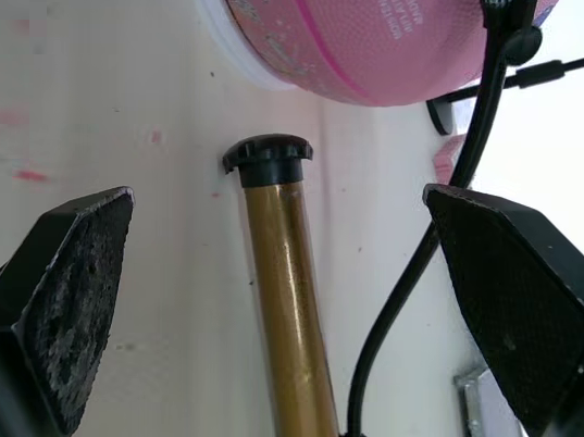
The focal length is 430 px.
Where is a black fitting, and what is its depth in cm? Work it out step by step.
Position in the image: (265, 159)
Endpoints: (223, 165), (312, 154)
Span in the image = √((312 - 223)² + (165 - 154)²) = 90 px
Real span ≈ 4.6 cm
Depth = focal length × real span / span in the image = 430 × 4.6 / 90 = 22.0 cm
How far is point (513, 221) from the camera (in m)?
0.072
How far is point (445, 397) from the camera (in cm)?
40.3
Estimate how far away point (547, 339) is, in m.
0.063
